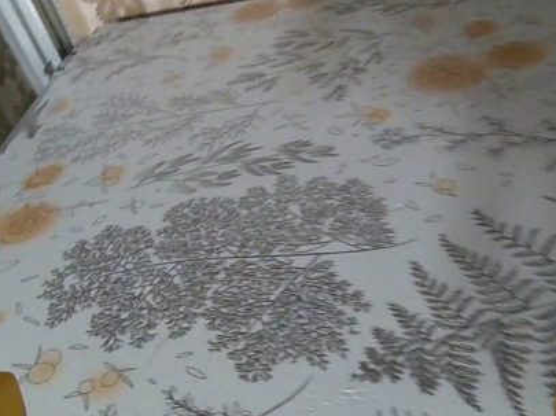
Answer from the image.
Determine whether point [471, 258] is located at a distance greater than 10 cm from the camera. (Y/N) Y
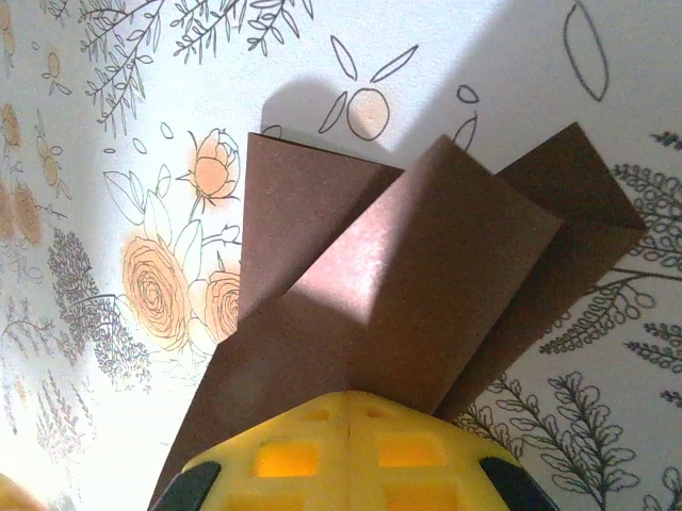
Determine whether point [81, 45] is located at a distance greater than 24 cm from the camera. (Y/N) N
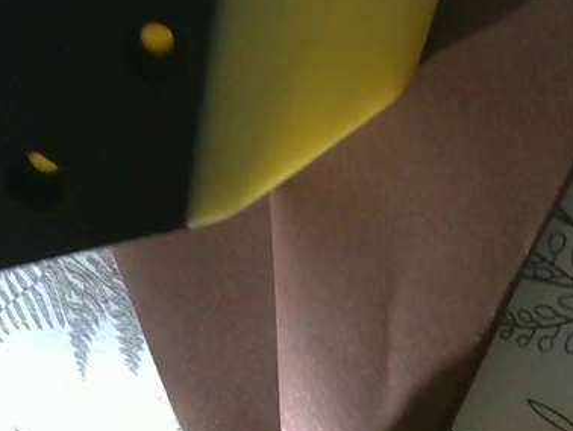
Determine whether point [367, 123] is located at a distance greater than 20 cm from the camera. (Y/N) N
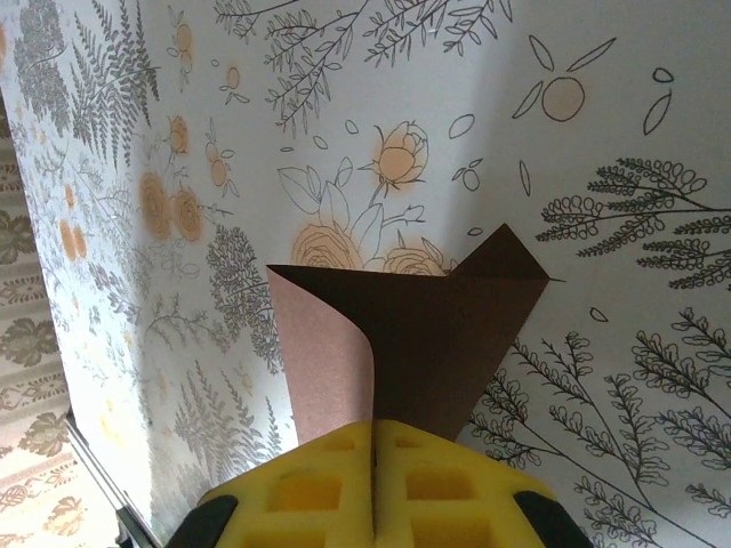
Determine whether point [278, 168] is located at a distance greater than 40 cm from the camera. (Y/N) N
